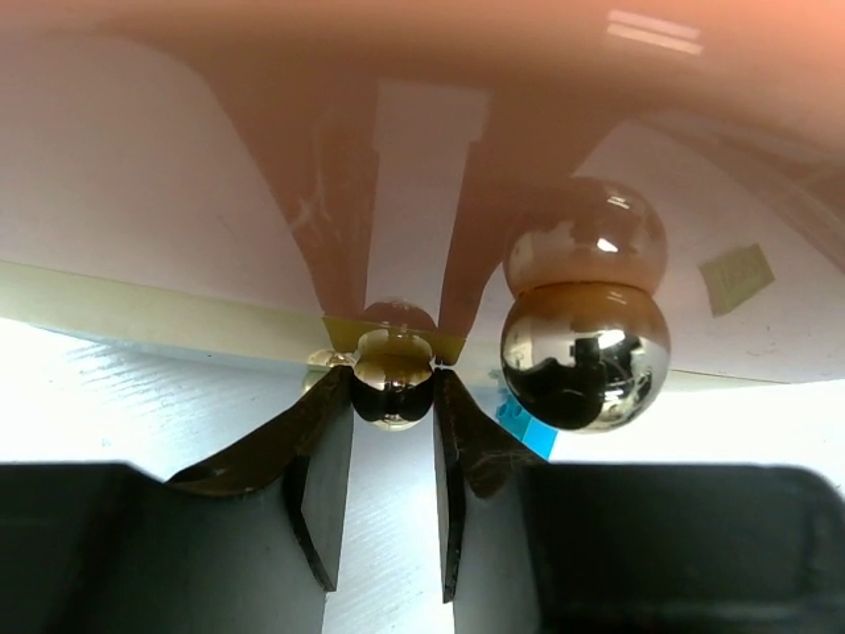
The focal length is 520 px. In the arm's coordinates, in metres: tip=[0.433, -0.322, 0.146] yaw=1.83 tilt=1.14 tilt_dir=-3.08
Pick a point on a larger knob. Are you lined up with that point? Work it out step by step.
Larger knob: pixel (585, 354)
Where the gripper would land if lowered straight down: (393, 380)
Gap right in the image ~ 0.002 m
Gap up in the image ~ -0.004 m
Image right, in the arm's axes = (cos(yaw), sin(yaw)) = (cos(1.83), sin(1.83)) = (-0.256, 0.967)
Image up, in the arm's axes = (-sin(yaw), cos(yaw)) = (-0.967, -0.256)
Move = gap right * image right + gap up * image up = 0.002 * (-0.256, 0.967) + (-0.004) * (-0.967, -0.256) = (0.003, 0.003) m
Target = tip + move = (0.433, -0.322) + (0.003, 0.003) = (0.436, -0.319) m
Distance to move = sqrt(0.003**2 + 0.003**2) = 0.004 m
Lined up (within 0.02 m)? 0.004 < 0.02, so yes
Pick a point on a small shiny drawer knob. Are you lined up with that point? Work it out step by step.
Small shiny drawer knob: pixel (392, 377)
Where the gripper would land if lowered straight down: (393, 380)
Gap right in the image ~ -0.004 m
Gap up in the image ~ -0.001 m
Image right, in the arm's axes = (cos(yaw), sin(yaw)) = (cos(1.83), sin(1.83)) = (-0.256, 0.967)
Image up, in the arm's axes = (-sin(yaw), cos(yaw)) = (-0.967, -0.256)
Move = gap right * image right + gap up * image up = -0.004 * (-0.256, 0.967) + (-0.001) * (-0.967, -0.256) = (0.002, -0.004) m
Target = tip + move = (0.433, -0.322) + (0.002, -0.004) = (0.435, -0.326) m
Distance to move = sqrt(0.002**2 + (-0.004)**2) = 0.004 m
Lined up (within 0.02 m)? 0.004 < 0.02, so yes
